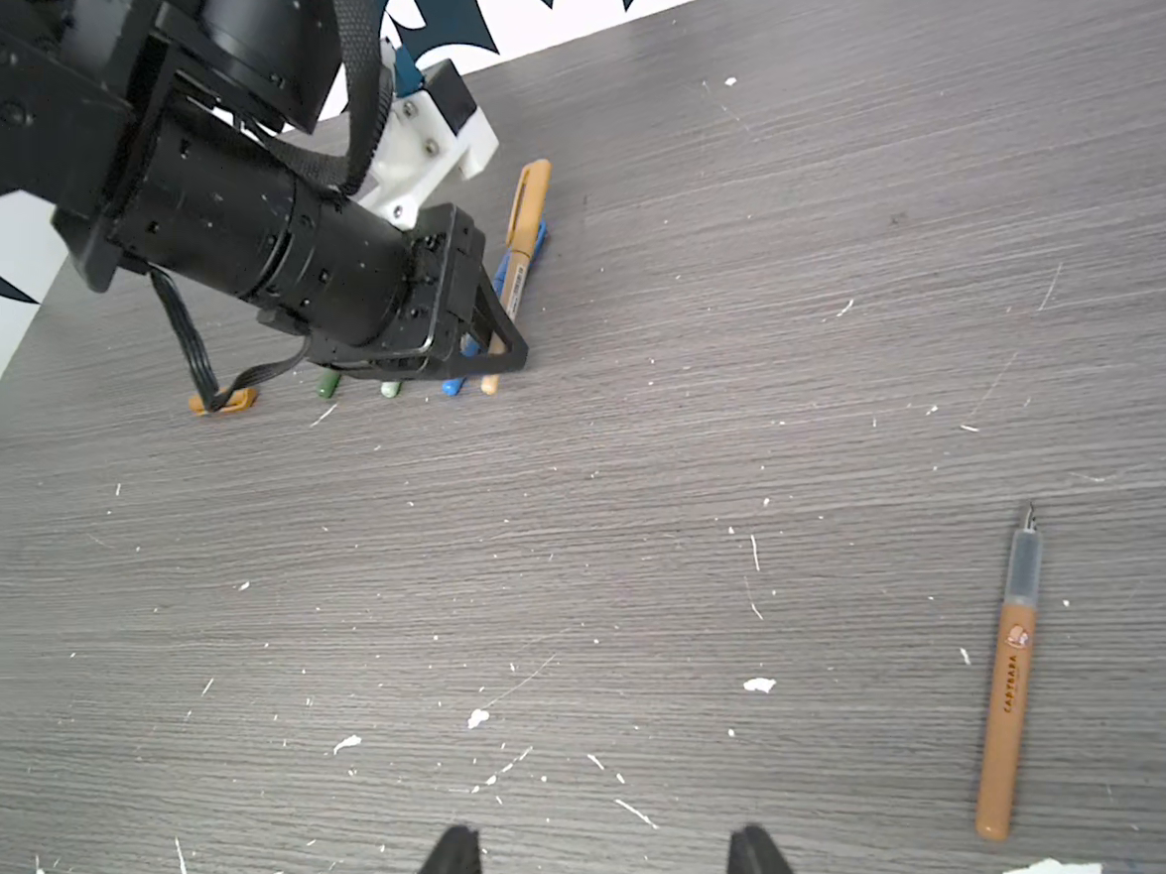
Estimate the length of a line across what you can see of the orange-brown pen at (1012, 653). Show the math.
Real size ≈ 12.4 cm
Edges: (990, 838), (1031, 505)
Size in the image = √((1031 − 990)² + (838 − 505)²) = 336 px
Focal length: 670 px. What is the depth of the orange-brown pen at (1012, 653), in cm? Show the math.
Distance = focal length × real size / size in the image = 670 × 12.4 / 336 = 24.7 cm
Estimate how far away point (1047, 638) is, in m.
0.259
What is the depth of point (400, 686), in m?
0.350
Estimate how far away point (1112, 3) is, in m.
0.385
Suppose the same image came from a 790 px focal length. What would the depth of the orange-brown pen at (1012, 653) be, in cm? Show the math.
Distance = focal length × real size / size in the image = 790 × 12.4 / 336 = 29.2 cm
